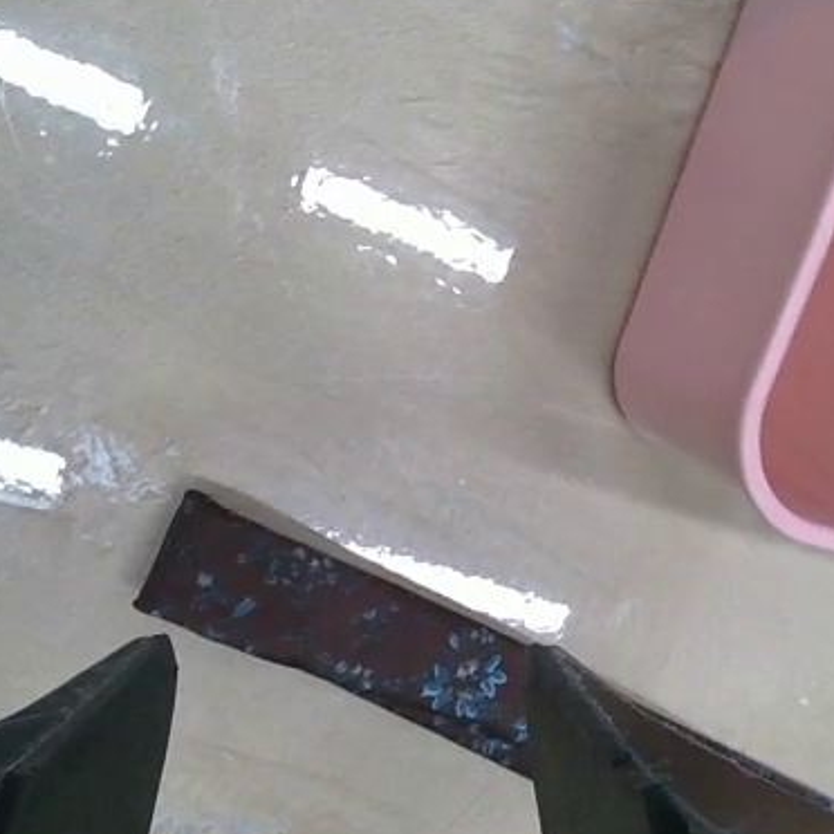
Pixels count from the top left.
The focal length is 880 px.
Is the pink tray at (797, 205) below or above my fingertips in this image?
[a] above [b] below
[a] above

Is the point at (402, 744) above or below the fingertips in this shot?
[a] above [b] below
[b] below

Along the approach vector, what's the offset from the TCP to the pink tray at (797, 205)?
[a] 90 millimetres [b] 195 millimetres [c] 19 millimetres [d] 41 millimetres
[a] 90 millimetres

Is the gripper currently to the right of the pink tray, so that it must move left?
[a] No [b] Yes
[a] No

